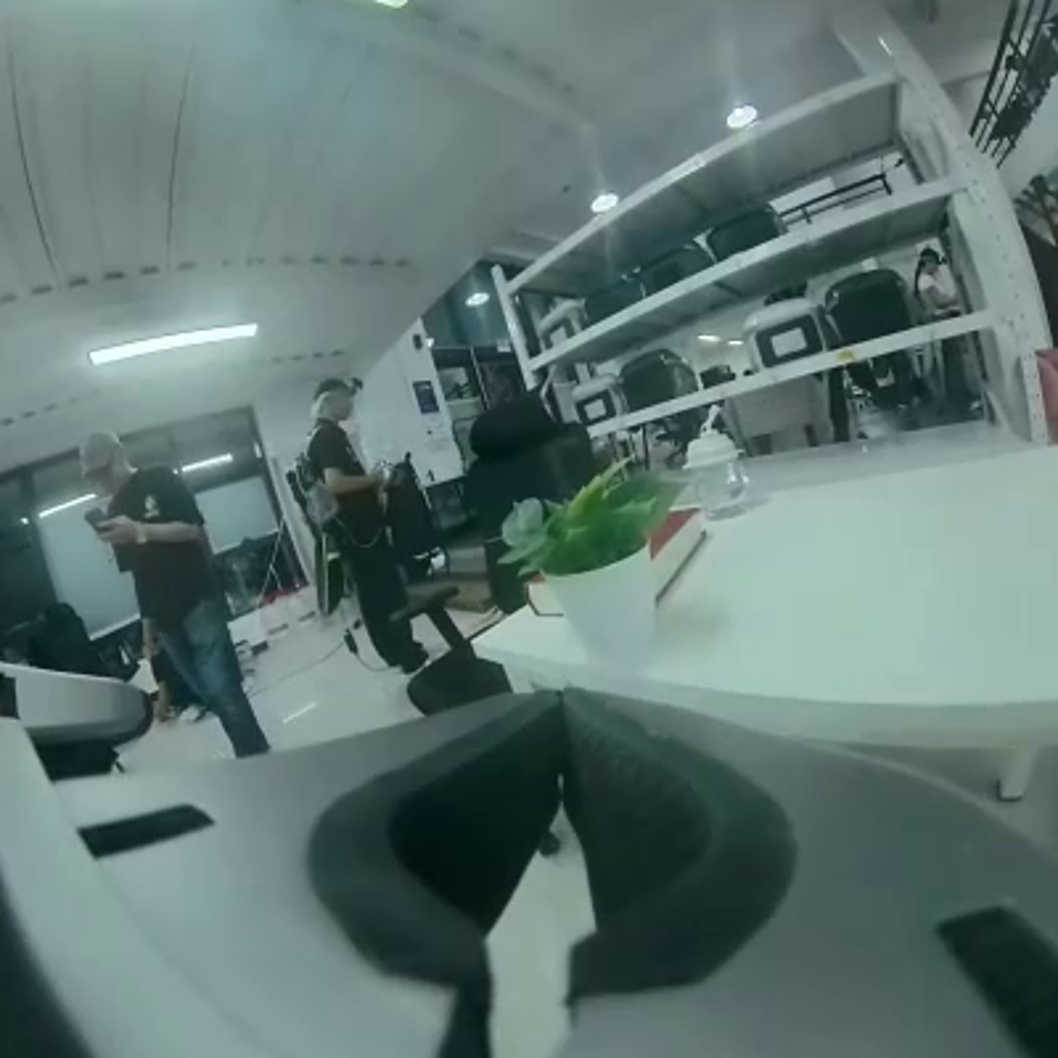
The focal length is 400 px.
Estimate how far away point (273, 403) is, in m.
3.729
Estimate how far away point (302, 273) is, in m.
2.446
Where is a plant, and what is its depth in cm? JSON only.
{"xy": [607, 522], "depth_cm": 34.2}
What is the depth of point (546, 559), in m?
0.351
